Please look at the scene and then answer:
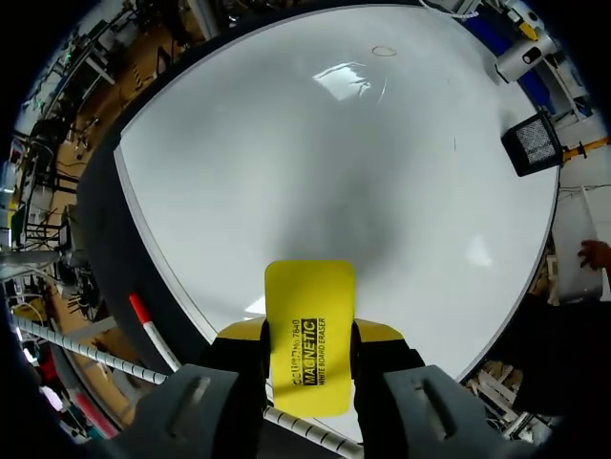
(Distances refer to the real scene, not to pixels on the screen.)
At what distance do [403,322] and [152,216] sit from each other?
282 mm

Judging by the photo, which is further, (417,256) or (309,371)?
(417,256)

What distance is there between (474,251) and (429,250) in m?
0.07

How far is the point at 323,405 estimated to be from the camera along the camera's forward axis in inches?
3.32

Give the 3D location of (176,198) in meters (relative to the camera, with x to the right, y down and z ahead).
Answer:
(-0.135, -0.036, 0.168)

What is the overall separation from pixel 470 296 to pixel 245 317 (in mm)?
246

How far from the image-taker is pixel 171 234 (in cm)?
16.7

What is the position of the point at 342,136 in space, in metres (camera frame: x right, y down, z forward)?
(0.030, -0.092, 0.173)

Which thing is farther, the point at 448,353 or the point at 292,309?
the point at 448,353

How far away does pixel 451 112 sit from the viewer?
0.18 m

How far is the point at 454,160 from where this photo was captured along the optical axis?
6.92 inches

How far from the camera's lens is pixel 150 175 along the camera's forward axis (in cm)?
16.7

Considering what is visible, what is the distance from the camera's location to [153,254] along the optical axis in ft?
0.54

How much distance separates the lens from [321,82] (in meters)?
0.17

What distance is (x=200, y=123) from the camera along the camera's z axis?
17.1 cm

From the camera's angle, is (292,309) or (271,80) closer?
(292,309)

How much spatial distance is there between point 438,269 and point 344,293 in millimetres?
135

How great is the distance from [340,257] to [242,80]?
0.729ft

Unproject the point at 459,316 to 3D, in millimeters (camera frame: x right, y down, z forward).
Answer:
(173, 96, 171)

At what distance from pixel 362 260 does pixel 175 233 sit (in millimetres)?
180

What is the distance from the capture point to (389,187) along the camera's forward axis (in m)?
0.17
